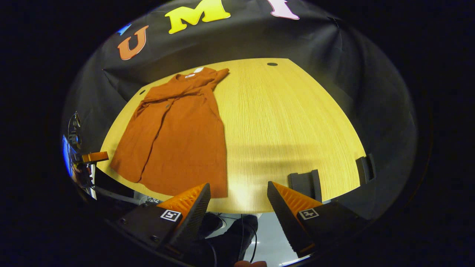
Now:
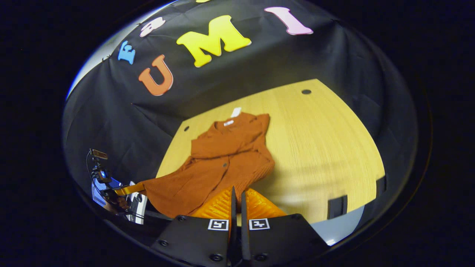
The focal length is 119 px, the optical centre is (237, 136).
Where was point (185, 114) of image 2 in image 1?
[145, 79]
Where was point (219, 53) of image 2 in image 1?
[195, 23]
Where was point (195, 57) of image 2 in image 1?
[172, 26]
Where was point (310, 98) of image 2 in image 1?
[275, 69]
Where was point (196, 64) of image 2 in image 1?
[170, 31]
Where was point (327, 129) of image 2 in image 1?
[286, 93]
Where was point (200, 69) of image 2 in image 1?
[172, 36]
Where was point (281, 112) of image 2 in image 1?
[240, 75]
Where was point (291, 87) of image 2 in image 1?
[258, 60]
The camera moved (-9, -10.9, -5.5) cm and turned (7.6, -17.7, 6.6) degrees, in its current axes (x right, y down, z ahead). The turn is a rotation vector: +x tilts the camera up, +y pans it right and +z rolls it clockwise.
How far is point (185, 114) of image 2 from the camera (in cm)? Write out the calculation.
In image 1: (145, 79)
Lens distortion: too large to triangulate
Estimated depth ≈ 87.0 cm
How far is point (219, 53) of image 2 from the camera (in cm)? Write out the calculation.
In image 1: (195, 23)
Lens distortion: too large to triangulate
Estimated depth ≈ 49.7 cm
